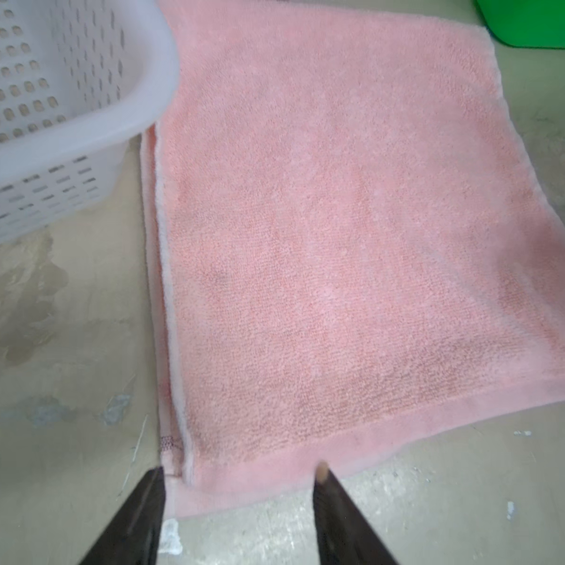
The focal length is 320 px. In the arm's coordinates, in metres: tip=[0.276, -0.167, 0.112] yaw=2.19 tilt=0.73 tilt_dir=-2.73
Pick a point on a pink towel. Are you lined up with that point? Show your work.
Pink towel: at (372, 291)
Going straight down, the gripper lands at: (205, 406)
Gap right in the picture ~ 0.123 m
Gap up in the picture ~ 0.071 m
Picture right, in the arm's axes = (cos(yaw), sin(yaw)) = (cos(2.19), sin(2.19)) = (-0.580, 0.814)
Picture up, in the arm's axes = (-sin(yaw), cos(yaw)) = (-0.814, -0.580)
Move = gap right * picture right + gap up * picture up = 0.123 * (-0.580, 0.814) + 0.071 * (-0.814, -0.580) = (-0.129, 0.059) m
Target = tip + move = (0.276, -0.167) + (-0.129, 0.059) = (0.147, -0.108) m
Distance to move = sqrt((-0.129)**2 + 0.059**2) = 0.142 m
Lined up (within 0.02 m)? 0.142 >= 0.02, so no
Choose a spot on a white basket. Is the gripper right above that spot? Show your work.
White basket: at (11, 67)
Going straight down, the gripper lands at: (205, 406)
Gap right in the picture ~ -0.144 m
Gap up in the picture ~ 0.219 m
Picture right, in the arm's axes = (cos(yaw), sin(yaw)) = (cos(2.19), sin(2.19)) = (-0.580, 0.814)
Picture up, in the arm's axes = (-sin(yaw), cos(yaw)) = (-0.814, -0.580)
Move = gap right * picture right + gap up * picture up = -0.144 * (-0.580, 0.814) + 0.219 * (-0.814, -0.580) = (-0.095, -0.244) m
Target = tip + move = (0.276, -0.167) + (-0.095, -0.244) = (0.181, -0.411) m
Distance to move = sqrt((-0.095)**2 + (-0.244)**2) = 0.262 m
Lined up (within 0.02 m)? 0.262 >= 0.02, so no
